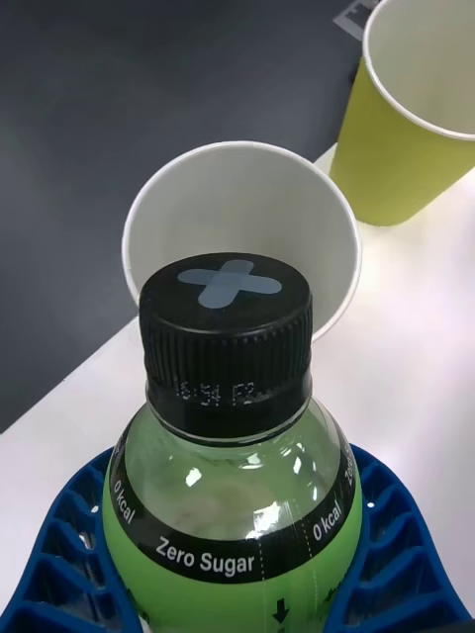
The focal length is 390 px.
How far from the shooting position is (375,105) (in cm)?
39.6

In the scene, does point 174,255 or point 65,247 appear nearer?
point 174,255

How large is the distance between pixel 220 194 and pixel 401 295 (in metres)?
0.323

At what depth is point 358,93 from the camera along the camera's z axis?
0.421 m

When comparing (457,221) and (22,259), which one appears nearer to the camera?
(457,221)

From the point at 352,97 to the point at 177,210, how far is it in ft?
0.801

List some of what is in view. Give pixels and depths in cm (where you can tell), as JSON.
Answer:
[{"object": "bottle", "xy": [233, 465]}, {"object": "green bin", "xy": [406, 130], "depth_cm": 38.8}]

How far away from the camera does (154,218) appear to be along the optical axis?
1.252 feet

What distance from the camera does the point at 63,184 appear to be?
142.9 cm

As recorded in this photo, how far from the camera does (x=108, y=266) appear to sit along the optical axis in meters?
1.361

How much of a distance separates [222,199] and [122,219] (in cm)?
108.4

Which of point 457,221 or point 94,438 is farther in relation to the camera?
point 457,221

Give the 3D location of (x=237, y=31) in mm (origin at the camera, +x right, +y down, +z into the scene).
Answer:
(5, -1216, 1630)

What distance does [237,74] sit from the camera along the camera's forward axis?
62.04 inches

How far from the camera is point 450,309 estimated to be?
0.575m

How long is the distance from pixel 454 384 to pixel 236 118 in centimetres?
135.3

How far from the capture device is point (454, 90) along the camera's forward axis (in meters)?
0.496

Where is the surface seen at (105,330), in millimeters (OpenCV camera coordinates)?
(-438, 42, 1305)
